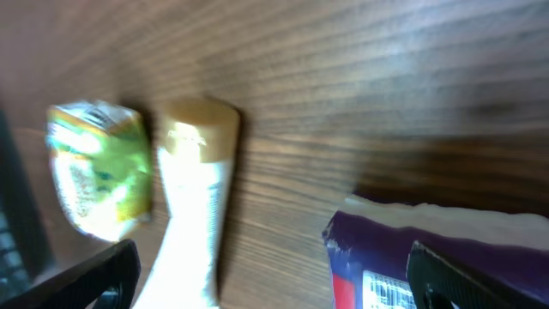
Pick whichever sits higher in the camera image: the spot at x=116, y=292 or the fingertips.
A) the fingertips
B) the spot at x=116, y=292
A) the fingertips
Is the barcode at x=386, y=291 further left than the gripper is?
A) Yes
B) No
B) No
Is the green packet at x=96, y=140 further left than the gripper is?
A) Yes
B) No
A) Yes
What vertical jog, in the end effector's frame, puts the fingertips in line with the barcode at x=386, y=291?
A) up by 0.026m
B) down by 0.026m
B) down by 0.026m
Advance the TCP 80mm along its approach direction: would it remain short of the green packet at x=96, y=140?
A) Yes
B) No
A) Yes
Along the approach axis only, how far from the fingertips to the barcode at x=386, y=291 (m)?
0.007m.
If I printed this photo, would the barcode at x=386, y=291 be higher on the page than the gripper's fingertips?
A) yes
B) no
B) no
